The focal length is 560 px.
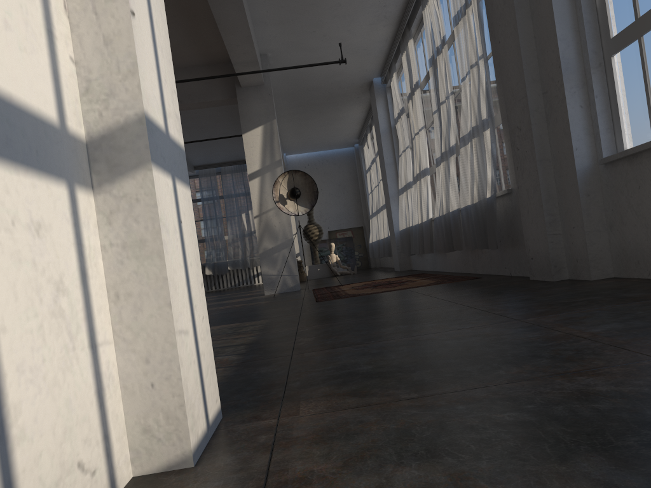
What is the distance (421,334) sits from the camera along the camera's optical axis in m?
2.71

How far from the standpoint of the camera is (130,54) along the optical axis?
1259 mm

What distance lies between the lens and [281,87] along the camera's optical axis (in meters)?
11.2

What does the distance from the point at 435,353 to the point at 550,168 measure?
286cm

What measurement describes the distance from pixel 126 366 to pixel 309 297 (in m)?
5.82

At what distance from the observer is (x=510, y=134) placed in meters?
4.95

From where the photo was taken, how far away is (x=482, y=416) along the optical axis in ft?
4.33

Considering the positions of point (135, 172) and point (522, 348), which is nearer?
point (135, 172)

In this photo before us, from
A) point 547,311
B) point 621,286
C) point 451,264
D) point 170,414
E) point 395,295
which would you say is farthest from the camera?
point 451,264

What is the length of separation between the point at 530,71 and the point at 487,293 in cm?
182

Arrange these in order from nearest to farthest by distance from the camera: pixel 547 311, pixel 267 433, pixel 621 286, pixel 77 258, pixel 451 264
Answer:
pixel 77 258, pixel 267 433, pixel 547 311, pixel 621 286, pixel 451 264

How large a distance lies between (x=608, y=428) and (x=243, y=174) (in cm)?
1746

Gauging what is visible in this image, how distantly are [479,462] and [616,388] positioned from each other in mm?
544

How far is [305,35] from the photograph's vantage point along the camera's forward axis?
28.9ft

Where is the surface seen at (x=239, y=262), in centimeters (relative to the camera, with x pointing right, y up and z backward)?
(-335, -18, -1714)

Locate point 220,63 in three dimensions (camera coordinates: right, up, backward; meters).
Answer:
(-2.18, 3.25, -9.47)

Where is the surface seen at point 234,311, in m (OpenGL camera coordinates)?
(-1.32, -0.63, -6.43)

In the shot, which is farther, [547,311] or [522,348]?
[547,311]

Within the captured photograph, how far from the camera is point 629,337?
1.98 metres

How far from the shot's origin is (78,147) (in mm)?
1202

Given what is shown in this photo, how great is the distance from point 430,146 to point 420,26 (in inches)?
70.6

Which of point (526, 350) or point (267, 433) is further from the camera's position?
point (526, 350)

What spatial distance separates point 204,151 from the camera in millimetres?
15858
